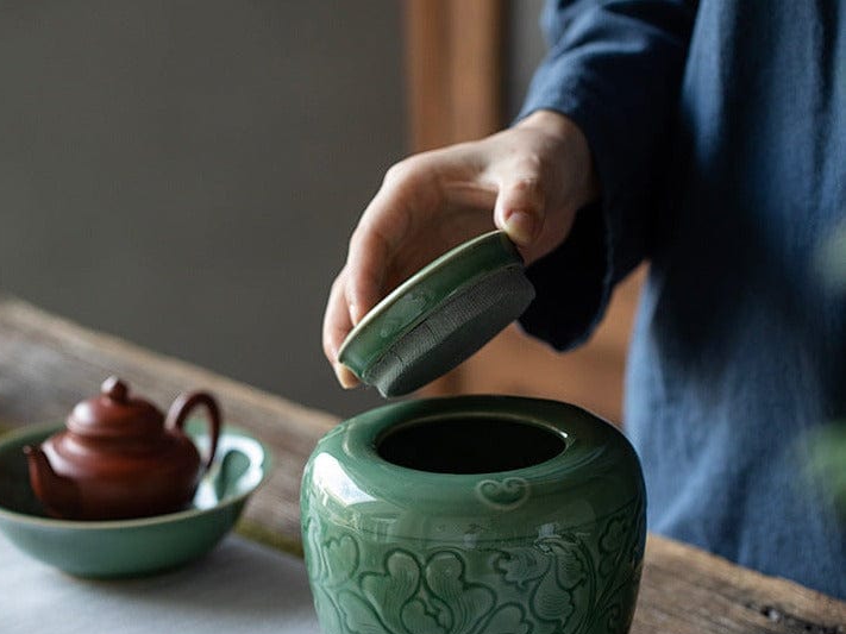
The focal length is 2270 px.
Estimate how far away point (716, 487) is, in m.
1.444
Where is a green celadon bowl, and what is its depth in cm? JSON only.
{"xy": [111, 537], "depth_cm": 128.0}
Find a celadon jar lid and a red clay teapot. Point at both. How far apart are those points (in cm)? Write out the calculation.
Celadon jar lid: pixel (439, 317), depth: about 109.4 cm
Red clay teapot: pixel (121, 456), depth: about 130.9 cm
Gap across the image: about 18.9 cm
Depth gap = 130.9 - 109.4 = 21.5 cm
Total distance = sqrt(gap across the image^2 + depth gap^2) = sqrt(18.9^2 + 21.5^2) = 28.6 cm
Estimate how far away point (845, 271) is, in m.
1.330
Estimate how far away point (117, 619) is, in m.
1.268
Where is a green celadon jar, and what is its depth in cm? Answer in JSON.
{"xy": [474, 560], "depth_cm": 106.4}
